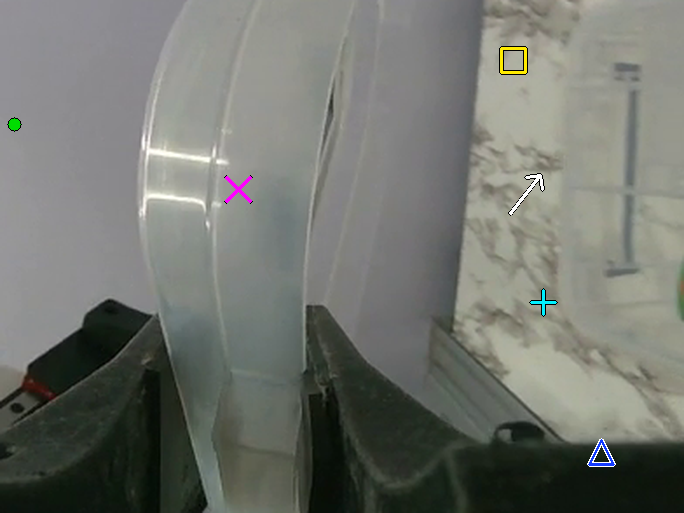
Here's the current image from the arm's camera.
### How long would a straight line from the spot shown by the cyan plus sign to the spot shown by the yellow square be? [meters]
0.22

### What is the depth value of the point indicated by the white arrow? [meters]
0.61

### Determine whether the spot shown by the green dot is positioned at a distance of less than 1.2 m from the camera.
yep

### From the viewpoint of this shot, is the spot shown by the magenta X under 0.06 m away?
nope

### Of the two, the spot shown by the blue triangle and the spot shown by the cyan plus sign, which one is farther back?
spot shown by the cyan plus sign

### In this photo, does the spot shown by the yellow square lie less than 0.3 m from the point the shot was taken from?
nope

